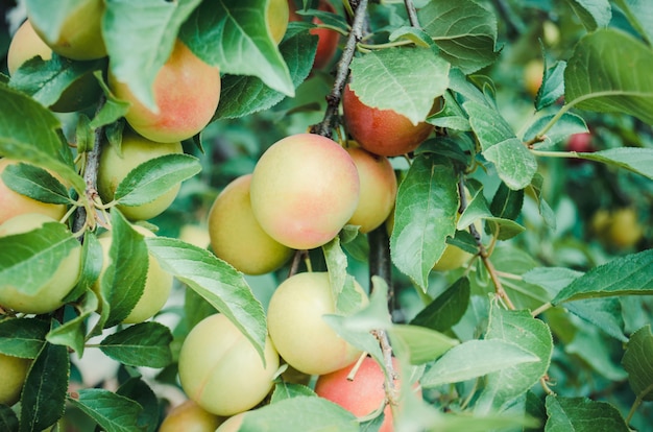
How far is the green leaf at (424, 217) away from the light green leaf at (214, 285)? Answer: ~0.089 metres
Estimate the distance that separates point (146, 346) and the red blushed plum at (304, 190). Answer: Estimated: 0.083 metres.
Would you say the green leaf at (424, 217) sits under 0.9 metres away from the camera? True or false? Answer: true
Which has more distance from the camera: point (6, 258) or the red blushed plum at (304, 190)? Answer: The red blushed plum at (304, 190) is deeper.
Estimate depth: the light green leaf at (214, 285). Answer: Close to 0.312 metres.
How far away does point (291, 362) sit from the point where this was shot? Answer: Roughly 0.345 metres from the viewpoint.
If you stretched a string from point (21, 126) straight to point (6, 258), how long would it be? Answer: About 0.041 metres.
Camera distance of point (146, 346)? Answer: 0.341 metres from the camera.
